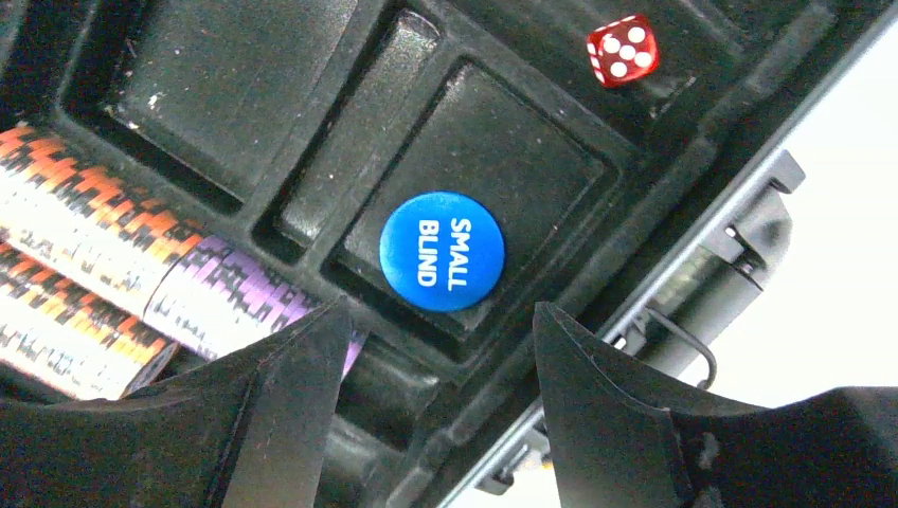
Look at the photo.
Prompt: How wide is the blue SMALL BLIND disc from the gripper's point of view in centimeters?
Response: 5.0 cm

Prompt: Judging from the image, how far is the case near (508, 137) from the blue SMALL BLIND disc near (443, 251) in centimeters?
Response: 5.0 cm

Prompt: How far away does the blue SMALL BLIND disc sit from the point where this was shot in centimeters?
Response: 18.1 cm

